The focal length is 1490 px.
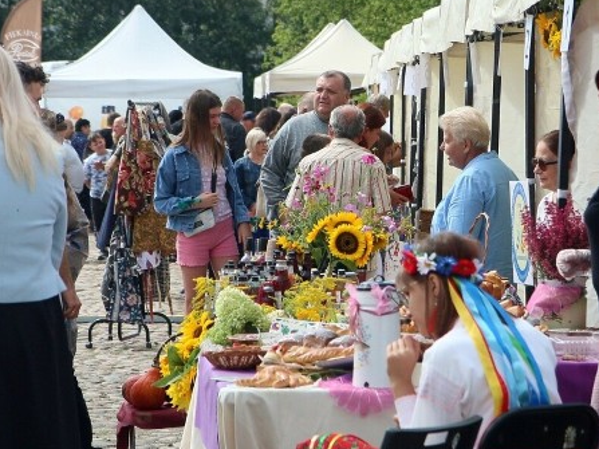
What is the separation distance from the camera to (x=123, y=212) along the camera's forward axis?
11846mm

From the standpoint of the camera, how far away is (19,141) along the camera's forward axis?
4.21 m

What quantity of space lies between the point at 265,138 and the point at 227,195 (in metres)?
5.35

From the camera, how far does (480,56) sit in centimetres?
1362

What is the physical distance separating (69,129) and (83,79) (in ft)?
15.2

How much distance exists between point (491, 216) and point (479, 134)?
54 cm

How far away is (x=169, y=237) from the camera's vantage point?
39.4 feet

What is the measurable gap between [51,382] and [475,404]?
3.92 feet

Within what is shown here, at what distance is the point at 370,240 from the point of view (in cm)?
669

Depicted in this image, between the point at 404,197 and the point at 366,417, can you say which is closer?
the point at 366,417

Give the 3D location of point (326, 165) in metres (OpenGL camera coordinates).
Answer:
(0.15, 0.34, -8.52)

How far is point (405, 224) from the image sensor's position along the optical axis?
7577 millimetres

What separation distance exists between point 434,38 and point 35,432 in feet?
30.7

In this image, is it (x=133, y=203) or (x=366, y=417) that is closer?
(x=366, y=417)

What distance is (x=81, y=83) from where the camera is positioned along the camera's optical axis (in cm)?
2215

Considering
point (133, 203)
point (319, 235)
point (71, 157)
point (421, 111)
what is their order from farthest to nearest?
1. point (421, 111)
2. point (133, 203)
3. point (71, 157)
4. point (319, 235)

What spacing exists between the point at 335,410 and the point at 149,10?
173ft

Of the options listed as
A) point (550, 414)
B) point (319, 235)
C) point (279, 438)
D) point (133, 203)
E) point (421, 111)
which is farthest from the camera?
point (421, 111)

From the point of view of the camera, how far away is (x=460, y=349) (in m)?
4.04

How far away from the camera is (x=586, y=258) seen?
5.50 m

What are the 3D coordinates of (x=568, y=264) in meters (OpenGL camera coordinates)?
(1.00, -0.15, -5.51)

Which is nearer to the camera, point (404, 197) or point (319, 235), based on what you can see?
point (319, 235)

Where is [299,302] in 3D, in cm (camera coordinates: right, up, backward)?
(0, -32, -624)
